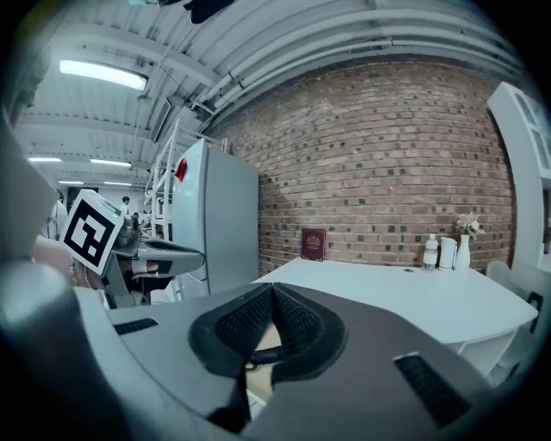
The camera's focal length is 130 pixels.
<question>Give me the range from the camera to pixel 394,188.</question>
<answer>The distance from the camera to pixel 394,188 is 0.621 m.</answer>
<question>Based on this photo, what's the distance between pixel 321,257 and pixel 261,192?</question>
<answer>The segment joining pixel 321,257 and pixel 261,192 has a length of 0.756 m.</answer>
<question>Judging from the image, how far is pixel 293,228 from pixel 380,151?</question>
<answer>A string stretched from pixel 293,228 to pixel 380,151 would measure 0.826 m.</answer>
<question>Range to pixel 380,151?</question>
<answer>From the look of it, pixel 380,151 is 0.652 m from the camera.</answer>
